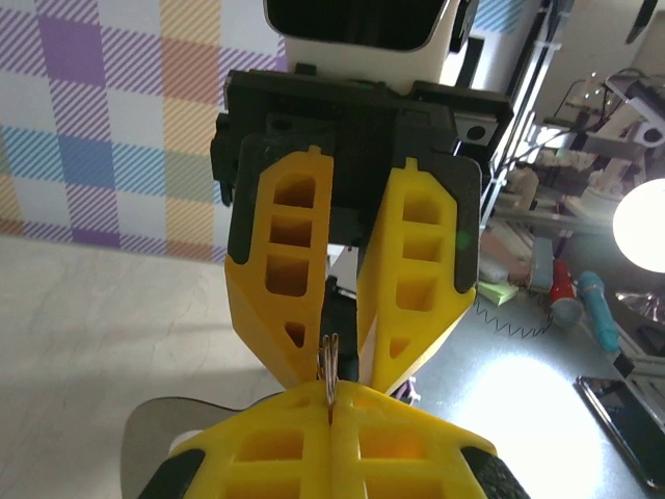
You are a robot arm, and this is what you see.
- Estimate the camera's range to the spot at (579,213).
- 1187 mm
- Estimate the camera's range to the spot at (264,78).
- 126 mm
- Estimate the camera's range to the spot at (151,369).
- 498 mm
- Estimate the camera's range to the spot at (528,473).
- 461 mm
- Estimate the camera's range to the spot at (339,117).
- 128 mm
- Estimate the camera's range to the spot at (103,184).
- 724 mm
- Could you work out the distance between the spot at (151,369) and the spot at (528,473)?
- 460 mm
- What is the distance between the camera and the spot at (100,390)?
- 460 mm
